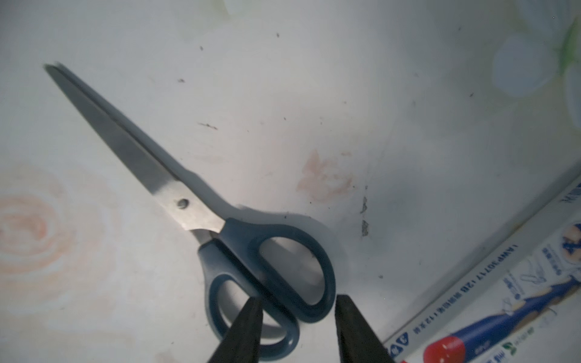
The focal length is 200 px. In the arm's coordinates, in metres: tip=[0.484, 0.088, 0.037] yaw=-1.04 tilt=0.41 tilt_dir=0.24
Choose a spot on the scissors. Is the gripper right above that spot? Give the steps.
Scissors: at (228, 253)
Spot straight below the gripper: (288, 281)
Gap right in the picture ≈ -0.032 m
Gap up in the picture ≈ 0.016 m
Picture right, in the arm's axes = (cos(yaw), sin(yaw)) = (cos(-1.04), sin(-1.04)) = (0.506, -0.862)
Picture up, in the arm's axes = (-sin(yaw), cos(yaw)) = (0.862, 0.506)
Move = gap right × picture right + gap up × picture up = -0.032 × (0.506, -0.862) + 0.016 × (0.862, 0.506) = (-0.002, 0.036) m
Goal = tip + move = (0.484, 0.088) + (-0.002, 0.036) = (0.482, 0.124) m
Length of the move = √((-0.002)² + 0.036²) = 0.036 m
Lined up (within 0.02 m)? 0.036 ≥ 0.02, so no
